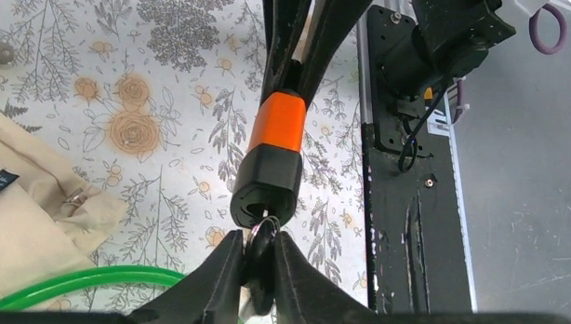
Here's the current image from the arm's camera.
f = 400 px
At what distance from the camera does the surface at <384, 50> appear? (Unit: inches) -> 20
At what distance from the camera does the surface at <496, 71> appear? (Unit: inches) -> 23
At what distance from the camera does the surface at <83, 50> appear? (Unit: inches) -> 14
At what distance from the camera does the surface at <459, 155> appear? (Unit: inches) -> 20
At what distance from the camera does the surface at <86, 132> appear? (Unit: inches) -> 13
